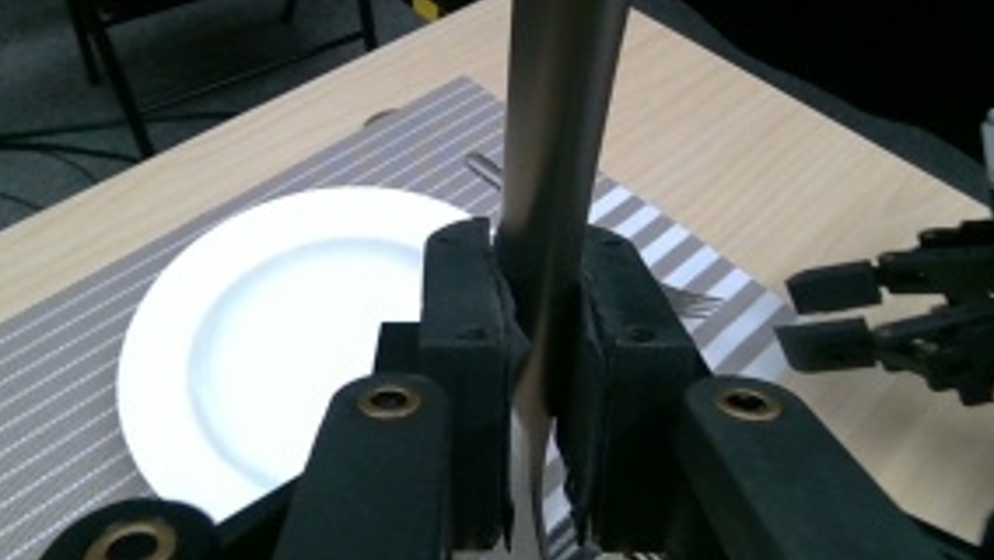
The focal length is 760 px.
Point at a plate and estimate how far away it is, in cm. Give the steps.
Location: (281, 316)
Edge pixels: (149, 477), (372, 186)
Apparent size = √((372 − 149)² + (477 − 186)²) = 367 px
Actual size ≈ 19.3 cm
Distance from the camera = focal length × actual size ÷ apparent size = 760 × 19.3 ÷ 367 = 40.0 cm
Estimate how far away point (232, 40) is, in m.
1.591
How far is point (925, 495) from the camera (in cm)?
36.5
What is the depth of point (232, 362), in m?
0.386
